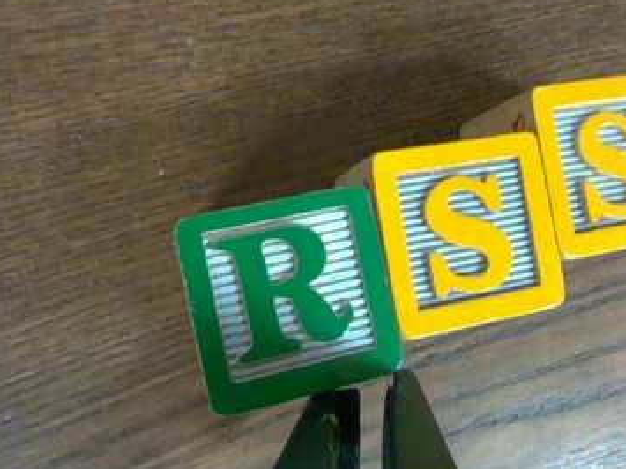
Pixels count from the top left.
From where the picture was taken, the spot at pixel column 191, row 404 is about 4.5in away.
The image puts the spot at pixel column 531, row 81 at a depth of 5.1in.
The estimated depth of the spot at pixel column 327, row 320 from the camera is 3.5in.
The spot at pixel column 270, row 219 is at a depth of 3.4in.
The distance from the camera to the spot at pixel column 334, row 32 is 4.8in.
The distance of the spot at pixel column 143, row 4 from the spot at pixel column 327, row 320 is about 3.0in.
